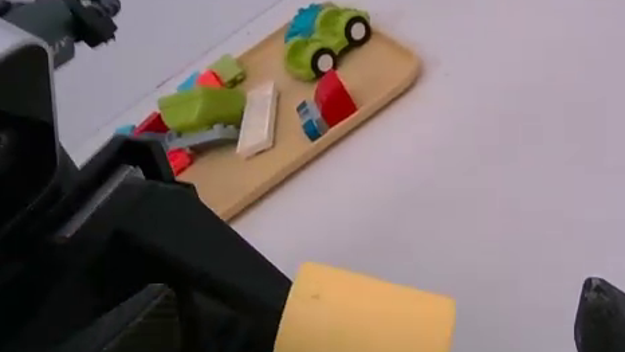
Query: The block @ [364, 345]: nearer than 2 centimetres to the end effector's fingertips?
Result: yes
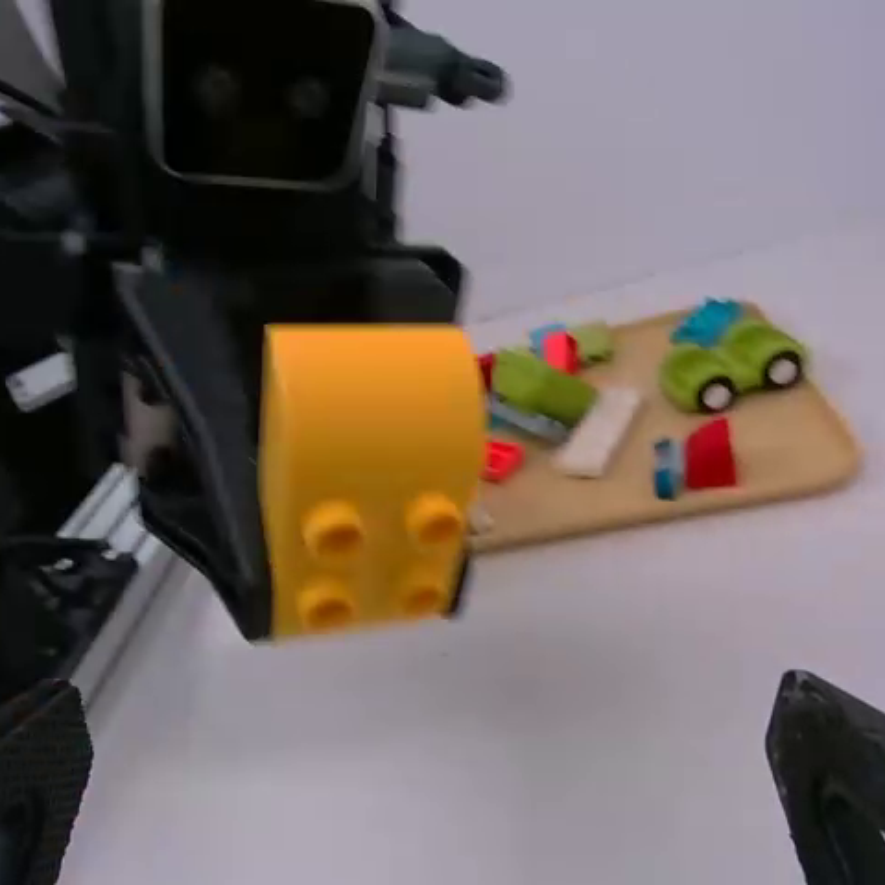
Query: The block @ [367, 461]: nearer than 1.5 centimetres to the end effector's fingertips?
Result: no
